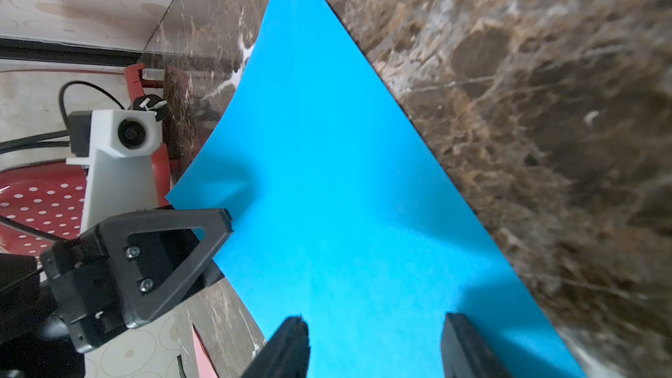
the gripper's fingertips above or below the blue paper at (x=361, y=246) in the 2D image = below
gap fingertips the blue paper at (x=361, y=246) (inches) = 1.5
